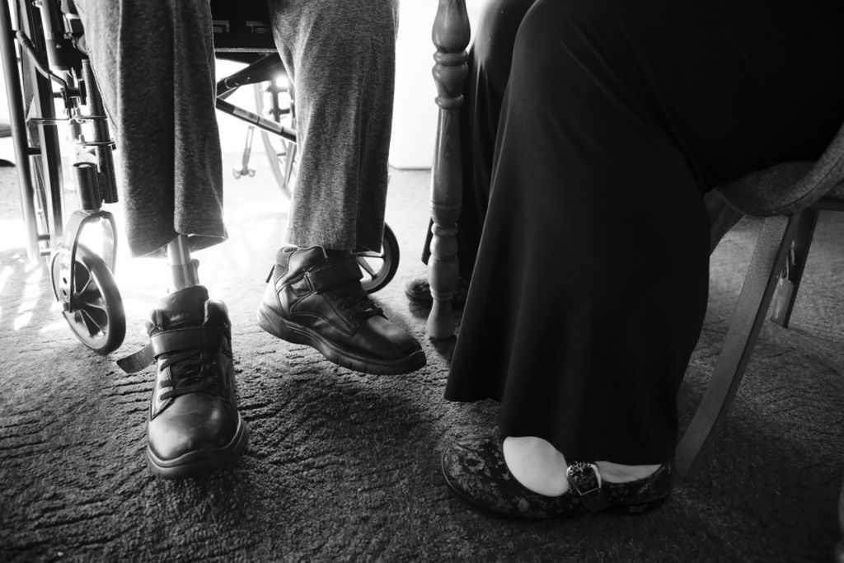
how far between the buckle on shoe at (x=587, y=485) and the wooden chair leg at (x=738, y=337)
Answer in centimeters. Tell me briefly.
About 24 cm apart.
How far off is the black high-top sneaker at (x=189, y=387) from whoever took this picture, in centimeters? Tell me briefly.
Estimated at 80 cm.
camera to the buckle on shoe at (x=587, y=485) distance pls
Answer in centimeters. Tell me briefly.
Approximately 71 cm.
Can you tell me whether the black leather shoe at (x=521, y=502) or the surface at (x=443, y=280) is closer to the camera? Tell me briefly.
Looks like the black leather shoe at (x=521, y=502).
Let me know the depth of the wooden chair leg at (x=738, y=337). Answer in centimeters. Tell me briefly.
73 cm from the camera.
How far does the surface at (x=276, y=445) lie from the point of view of this shot, in centimeters? Tell me briefly.
Depth: 81 cm.
